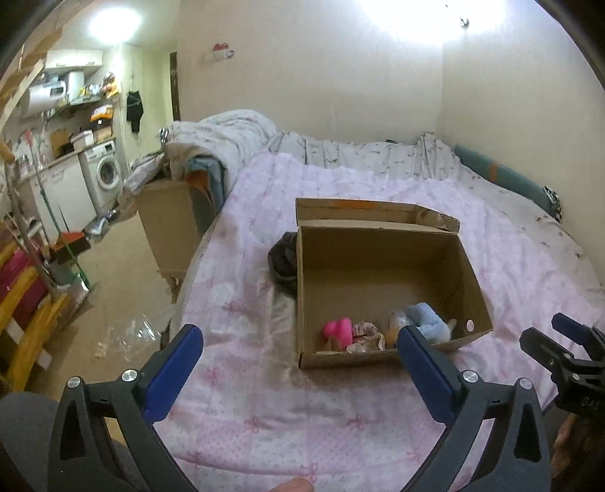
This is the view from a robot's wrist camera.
### Looking at this photo, what's the depth of point (x=472, y=187) in millimetres?
around 1006 millimeters

### Point to a pink soft toy, then give the depth in millimetres. Answer "unknown" if you can't see it.
(x=337, y=330), 312 millimeters

### i need the depth for point (x=210, y=305)
Answer in millimetres.
around 384 millimeters

### I'm wondering how far the dark cloth at (x=282, y=259) is from point (x=281, y=297). Answer in millimetres. Answer "unknown" if you can't see it.
around 72 millimeters

